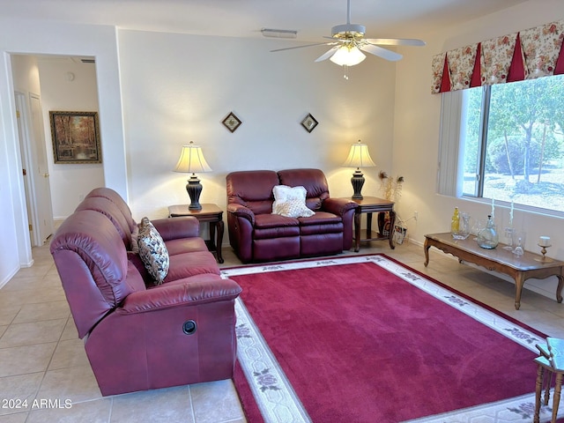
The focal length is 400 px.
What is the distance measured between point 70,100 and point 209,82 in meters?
3.13

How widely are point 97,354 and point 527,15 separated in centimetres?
448

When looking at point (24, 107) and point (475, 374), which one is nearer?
point (475, 374)

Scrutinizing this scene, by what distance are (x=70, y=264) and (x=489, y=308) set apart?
3229 millimetres

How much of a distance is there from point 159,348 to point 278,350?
0.89m

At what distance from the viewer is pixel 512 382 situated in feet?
7.85

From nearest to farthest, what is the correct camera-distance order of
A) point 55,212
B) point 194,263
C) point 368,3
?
point 194,263
point 368,3
point 55,212

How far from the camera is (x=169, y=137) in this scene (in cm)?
502

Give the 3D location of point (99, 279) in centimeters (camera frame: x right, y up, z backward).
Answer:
(-95, -35, -207)

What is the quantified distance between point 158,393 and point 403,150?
15.1ft

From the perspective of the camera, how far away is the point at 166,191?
510 cm

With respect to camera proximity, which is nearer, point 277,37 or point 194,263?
point 194,263

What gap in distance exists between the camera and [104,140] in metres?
4.64

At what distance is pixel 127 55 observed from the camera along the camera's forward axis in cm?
471

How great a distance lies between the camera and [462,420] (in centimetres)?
208

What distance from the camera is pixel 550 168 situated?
369 centimetres

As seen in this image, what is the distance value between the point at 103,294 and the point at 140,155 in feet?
10.4

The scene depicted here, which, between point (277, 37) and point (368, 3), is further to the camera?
point (277, 37)

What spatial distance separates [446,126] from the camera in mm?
4785

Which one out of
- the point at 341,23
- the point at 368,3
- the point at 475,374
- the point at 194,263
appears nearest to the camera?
the point at 475,374

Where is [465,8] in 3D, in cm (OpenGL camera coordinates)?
(181, 200, -394)

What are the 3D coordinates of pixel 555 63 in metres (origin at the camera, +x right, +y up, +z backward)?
(2.35, 1.27, -3.42)

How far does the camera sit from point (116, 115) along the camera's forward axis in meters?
4.67
